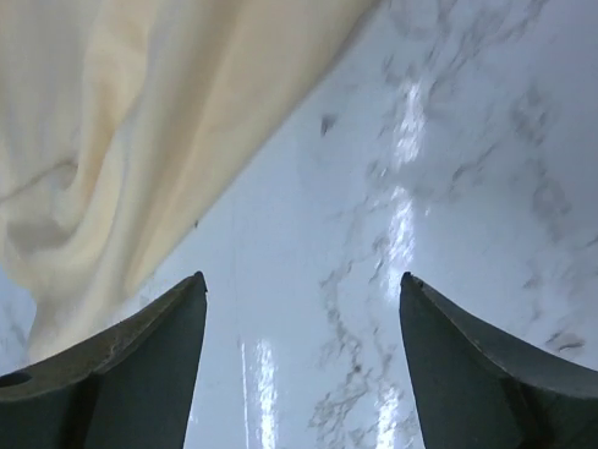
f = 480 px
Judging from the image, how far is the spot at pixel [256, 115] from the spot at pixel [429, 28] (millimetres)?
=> 88 millimetres
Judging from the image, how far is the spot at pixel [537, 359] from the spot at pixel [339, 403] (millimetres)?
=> 181 millimetres
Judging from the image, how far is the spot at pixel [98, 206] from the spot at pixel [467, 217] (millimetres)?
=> 233 millimetres
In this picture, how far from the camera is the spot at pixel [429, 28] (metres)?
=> 0.170 metres
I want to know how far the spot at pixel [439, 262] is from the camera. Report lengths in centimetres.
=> 19.5 centimetres
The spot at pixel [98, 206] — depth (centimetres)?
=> 31.1 centimetres
